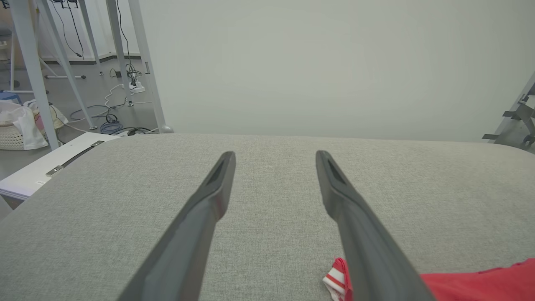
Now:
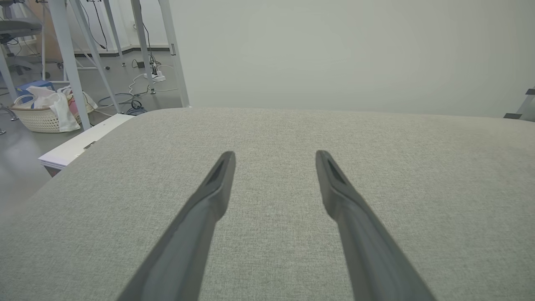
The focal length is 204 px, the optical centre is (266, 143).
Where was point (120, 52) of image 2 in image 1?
[97, 60]
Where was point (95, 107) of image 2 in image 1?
[65, 121]
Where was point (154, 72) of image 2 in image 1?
[133, 83]
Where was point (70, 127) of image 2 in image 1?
[35, 145]
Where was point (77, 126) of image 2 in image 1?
[45, 143]
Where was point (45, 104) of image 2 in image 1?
[8, 120]
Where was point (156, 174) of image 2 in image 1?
[114, 230]
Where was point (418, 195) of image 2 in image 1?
[407, 249]
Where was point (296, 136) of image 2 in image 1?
[277, 175]
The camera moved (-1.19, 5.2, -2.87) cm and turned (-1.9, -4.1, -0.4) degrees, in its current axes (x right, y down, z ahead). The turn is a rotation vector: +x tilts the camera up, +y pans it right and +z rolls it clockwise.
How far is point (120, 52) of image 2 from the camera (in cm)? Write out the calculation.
Match in image 1: (97, 60)
Lens distortion: too large to triangulate
Estimated depth ~ 241.3 cm
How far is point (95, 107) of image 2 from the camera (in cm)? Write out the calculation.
Match in image 1: (65, 121)
Lens distortion: too large to triangulate
Estimated depth ~ 117.1 cm
